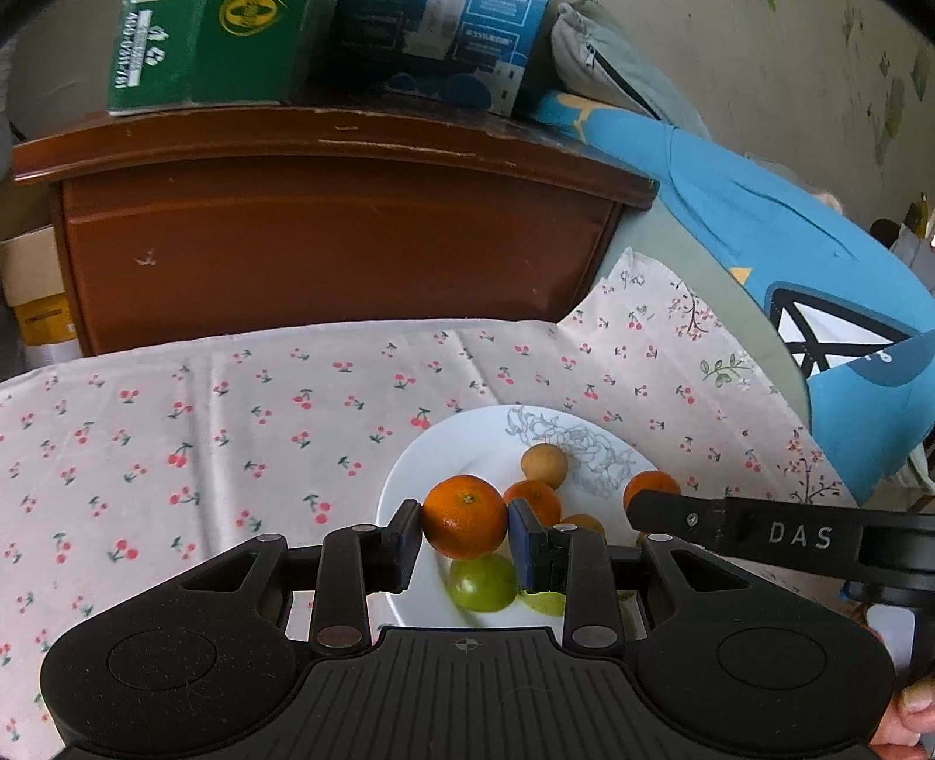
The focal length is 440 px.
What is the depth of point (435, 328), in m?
0.343
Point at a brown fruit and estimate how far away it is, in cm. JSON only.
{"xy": [543, 463], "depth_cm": 24.3}
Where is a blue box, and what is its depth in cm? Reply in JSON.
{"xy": [453, 51], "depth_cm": 36.0}
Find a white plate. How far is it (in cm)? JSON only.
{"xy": [485, 442], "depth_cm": 26.5}
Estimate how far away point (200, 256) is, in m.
0.231
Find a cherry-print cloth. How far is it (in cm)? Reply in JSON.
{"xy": [141, 463], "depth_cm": 19.2}
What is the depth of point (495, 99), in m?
0.397
